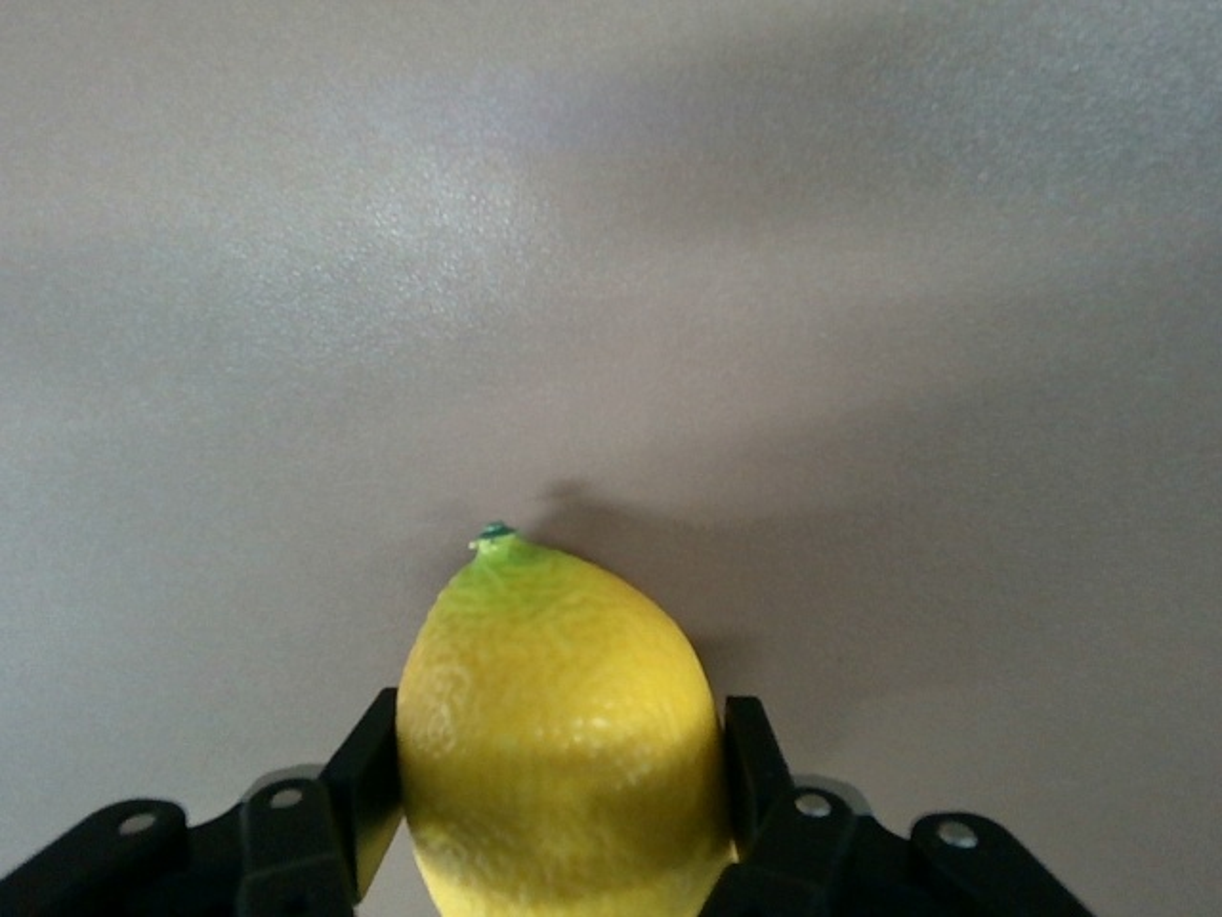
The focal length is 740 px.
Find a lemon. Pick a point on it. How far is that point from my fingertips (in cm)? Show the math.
Where the fingertips would meet: pixel (570, 746), depth ~ 16.4 cm
Lemon: pixel (558, 726), depth ~ 12.2 cm
Forward = object depth - fingertip depth = 12.2 - 16.4 = -4.2 cm
Right of the fingertips ~ 0.1 cm
Down from the fingertips ~ -1.9 cm
Total distance = sqrt(forward**2 + right**2 + down**2) = sqrt((-4.2)**2 + 0.1**2 + (-1.9)**2) = 4.6 cm
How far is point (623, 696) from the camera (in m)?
0.127
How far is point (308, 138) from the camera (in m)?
0.142
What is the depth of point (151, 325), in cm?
15.9
